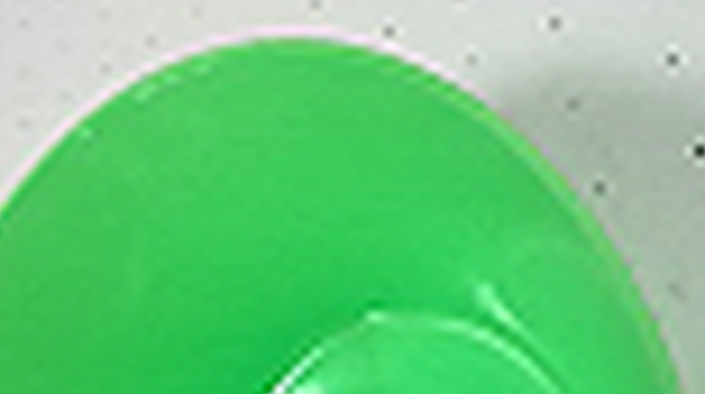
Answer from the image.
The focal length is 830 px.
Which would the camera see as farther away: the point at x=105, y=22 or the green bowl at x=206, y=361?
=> The point at x=105, y=22.
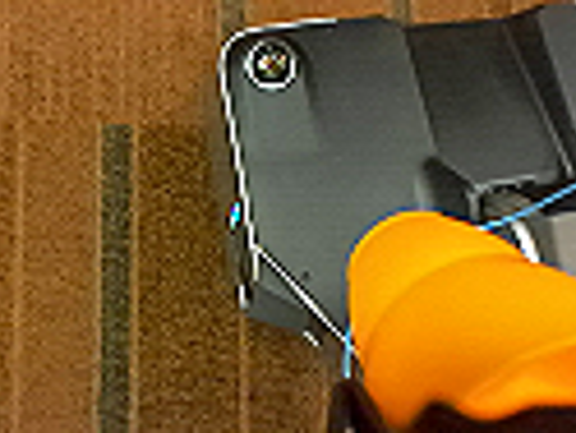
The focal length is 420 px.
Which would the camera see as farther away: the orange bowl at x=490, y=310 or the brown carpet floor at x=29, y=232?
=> The brown carpet floor.
